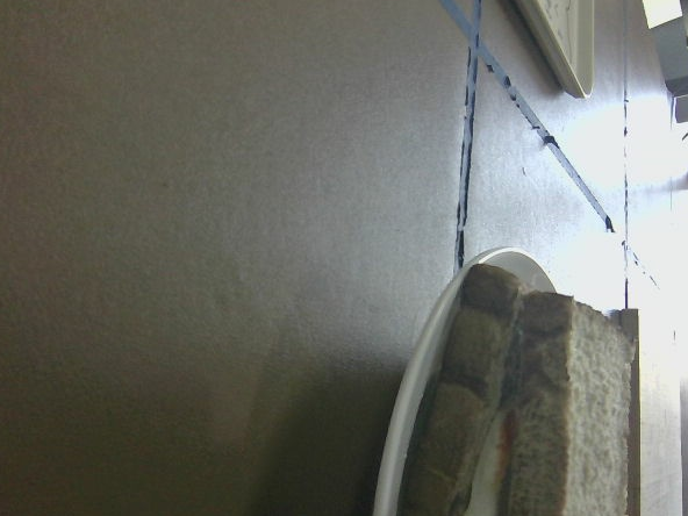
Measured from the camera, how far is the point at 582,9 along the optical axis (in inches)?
17.80

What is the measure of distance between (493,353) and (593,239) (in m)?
0.346

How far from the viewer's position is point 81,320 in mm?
113

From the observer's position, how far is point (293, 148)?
167 millimetres

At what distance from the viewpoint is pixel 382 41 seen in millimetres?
211

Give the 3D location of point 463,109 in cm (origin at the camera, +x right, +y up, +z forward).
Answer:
(5.9, 7.3, 26.6)

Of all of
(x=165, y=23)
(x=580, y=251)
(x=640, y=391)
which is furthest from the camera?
(x=640, y=391)

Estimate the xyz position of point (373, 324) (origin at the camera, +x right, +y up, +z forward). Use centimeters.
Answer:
(1.1, -2.4, 19.6)

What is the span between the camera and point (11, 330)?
10.2 centimetres

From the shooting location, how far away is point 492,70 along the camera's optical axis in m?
0.297

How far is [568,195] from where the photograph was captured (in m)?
0.412

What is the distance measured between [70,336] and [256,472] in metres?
0.065

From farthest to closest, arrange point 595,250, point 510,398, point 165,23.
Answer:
point 595,250, point 510,398, point 165,23

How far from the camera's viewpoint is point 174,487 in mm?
128

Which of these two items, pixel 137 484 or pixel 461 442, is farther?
pixel 461 442

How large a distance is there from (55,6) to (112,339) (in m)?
0.071

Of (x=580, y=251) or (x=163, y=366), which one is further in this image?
(x=580, y=251)

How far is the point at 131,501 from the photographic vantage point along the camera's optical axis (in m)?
0.119

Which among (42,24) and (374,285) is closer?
(42,24)

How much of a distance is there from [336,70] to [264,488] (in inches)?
5.33

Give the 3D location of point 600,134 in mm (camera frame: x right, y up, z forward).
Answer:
(239, 116, 506)

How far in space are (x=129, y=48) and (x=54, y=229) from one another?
46 millimetres

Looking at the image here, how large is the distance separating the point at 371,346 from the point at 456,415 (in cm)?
4.0
